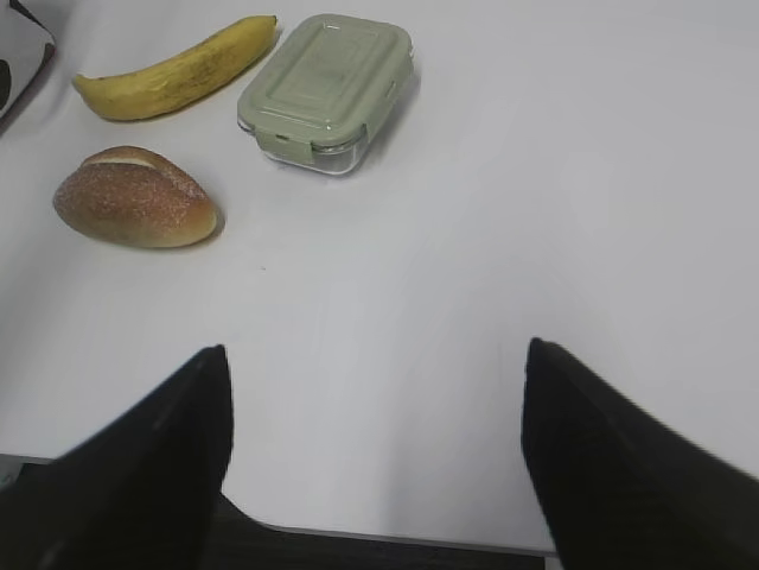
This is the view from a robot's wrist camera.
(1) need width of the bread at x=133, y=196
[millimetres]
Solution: ~68 mm
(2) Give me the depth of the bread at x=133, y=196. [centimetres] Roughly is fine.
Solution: ~39 cm
